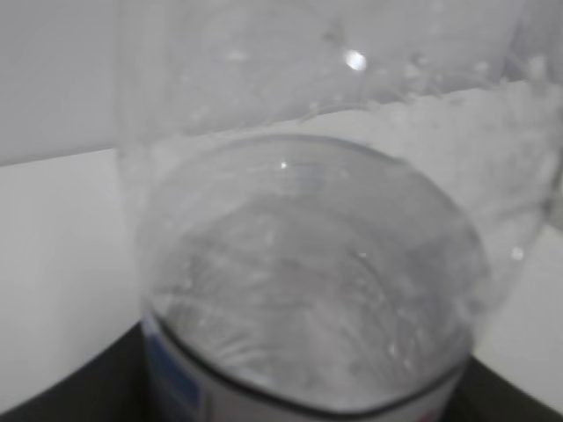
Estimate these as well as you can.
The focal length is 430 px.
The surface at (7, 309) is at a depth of 23.3 cm.
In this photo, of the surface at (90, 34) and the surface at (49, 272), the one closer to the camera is the surface at (49, 272).
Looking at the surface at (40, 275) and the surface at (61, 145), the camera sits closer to the surface at (40, 275).
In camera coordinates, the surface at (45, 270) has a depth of 26.1 cm.
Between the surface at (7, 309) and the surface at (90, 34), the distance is 21.4 cm.
